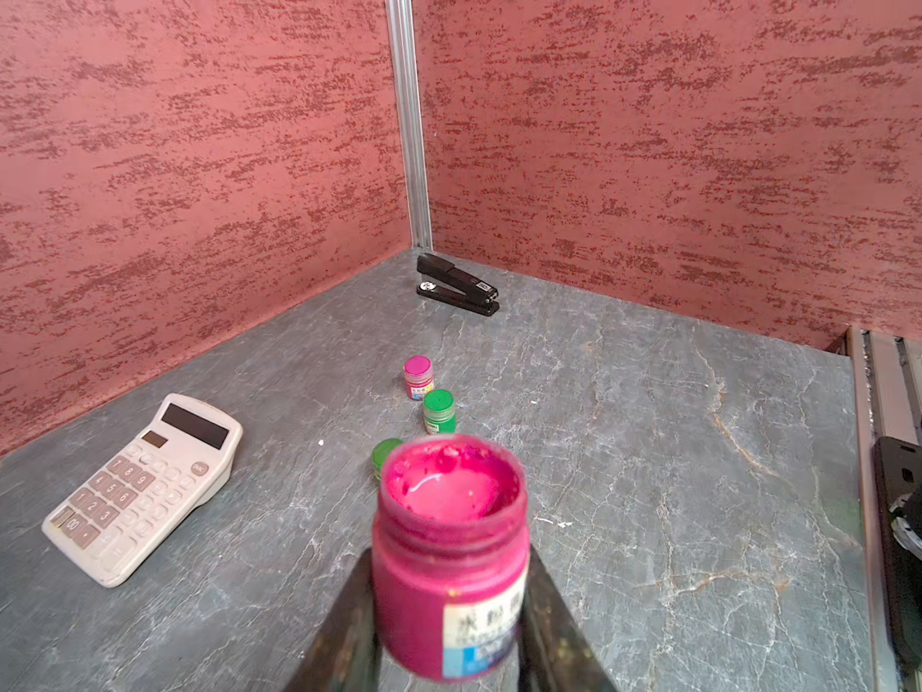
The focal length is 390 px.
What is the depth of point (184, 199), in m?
0.517
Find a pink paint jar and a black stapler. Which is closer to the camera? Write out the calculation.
Pink paint jar: at (450, 538), depth ≈ 6.4 cm
Black stapler: at (456, 291), depth ≈ 62.2 cm
Depths: 6.4 < 62.2
Closer to the camera: pink paint jar
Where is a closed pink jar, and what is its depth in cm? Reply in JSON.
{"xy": [418, 373], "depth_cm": 43.2}
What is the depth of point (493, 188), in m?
0.734
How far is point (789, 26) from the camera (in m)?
0.423
